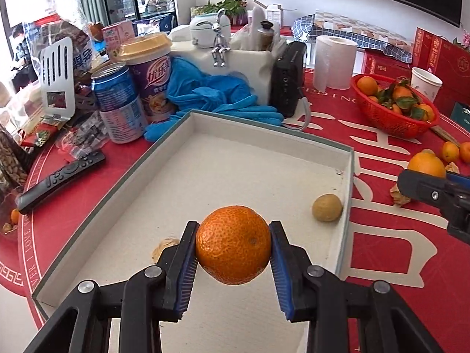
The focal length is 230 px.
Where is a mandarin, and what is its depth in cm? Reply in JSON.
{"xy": [233, 244], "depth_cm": 9.1}
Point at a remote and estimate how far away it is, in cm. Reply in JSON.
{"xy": [60, 181], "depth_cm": 23.9}
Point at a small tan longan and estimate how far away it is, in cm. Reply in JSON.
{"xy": [327, 208], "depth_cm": 18.4}
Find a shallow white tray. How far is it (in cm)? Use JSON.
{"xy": [348, 177], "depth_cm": 19.7}
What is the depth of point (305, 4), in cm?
134.9
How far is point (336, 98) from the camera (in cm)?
37.0
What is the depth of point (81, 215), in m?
0.219
